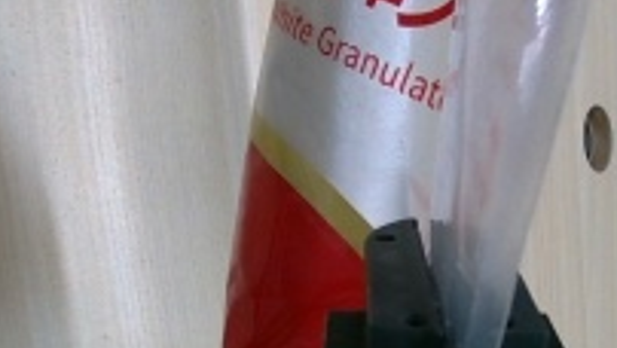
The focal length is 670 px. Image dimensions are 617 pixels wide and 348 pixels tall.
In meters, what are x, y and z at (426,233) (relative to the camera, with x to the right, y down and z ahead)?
(0.021, 0.011, 0.119)

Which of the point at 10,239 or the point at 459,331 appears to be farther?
the point at 10,239

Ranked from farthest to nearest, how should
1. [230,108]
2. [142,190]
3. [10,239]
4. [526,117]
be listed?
[230,108], [142,190], [10,239], [526,117]

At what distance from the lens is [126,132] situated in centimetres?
23.6

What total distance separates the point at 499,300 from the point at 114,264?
178 mm

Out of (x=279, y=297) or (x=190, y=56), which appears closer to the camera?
(x=279, y=297)

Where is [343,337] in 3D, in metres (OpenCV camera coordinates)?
(0.005, 0.022, 0.087)

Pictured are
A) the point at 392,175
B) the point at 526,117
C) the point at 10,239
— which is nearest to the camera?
the point at 526,117

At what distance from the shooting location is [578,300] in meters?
0.448

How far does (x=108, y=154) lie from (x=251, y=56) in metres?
0.073

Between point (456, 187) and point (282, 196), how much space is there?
0.057 m

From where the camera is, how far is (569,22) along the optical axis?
0.067 metres

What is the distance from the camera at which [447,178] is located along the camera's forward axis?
0.278 feet

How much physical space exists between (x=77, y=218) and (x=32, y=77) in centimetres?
4.6

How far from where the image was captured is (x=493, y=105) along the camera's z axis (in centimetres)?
7.4

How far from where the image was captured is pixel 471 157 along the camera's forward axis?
0.078m

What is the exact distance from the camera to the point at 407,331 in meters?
0.077

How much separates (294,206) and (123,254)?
0.391 ft

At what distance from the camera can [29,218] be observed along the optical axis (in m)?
0.213

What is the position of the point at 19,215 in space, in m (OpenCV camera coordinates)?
(-0.088, 0.013, 0.212)

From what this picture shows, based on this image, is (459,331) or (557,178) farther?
(557,178)

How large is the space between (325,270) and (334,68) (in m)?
0.038

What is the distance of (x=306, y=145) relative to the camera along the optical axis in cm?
12.8
